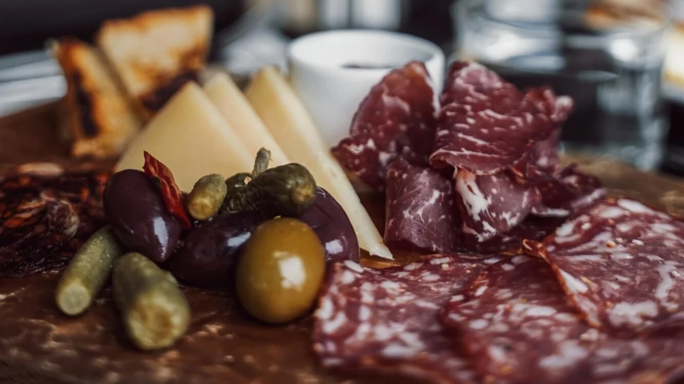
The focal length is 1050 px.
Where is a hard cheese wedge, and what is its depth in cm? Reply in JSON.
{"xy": [309, 149], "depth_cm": 35.7}
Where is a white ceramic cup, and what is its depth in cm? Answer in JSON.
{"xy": [347, 82], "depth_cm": 36.8}
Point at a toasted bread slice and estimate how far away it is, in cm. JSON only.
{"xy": [94, 102], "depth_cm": 40.3}
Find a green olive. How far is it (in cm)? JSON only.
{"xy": [280, 271], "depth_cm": 28.3}
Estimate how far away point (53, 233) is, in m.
0.312
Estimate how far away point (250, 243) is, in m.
0.289
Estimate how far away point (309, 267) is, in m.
0.287
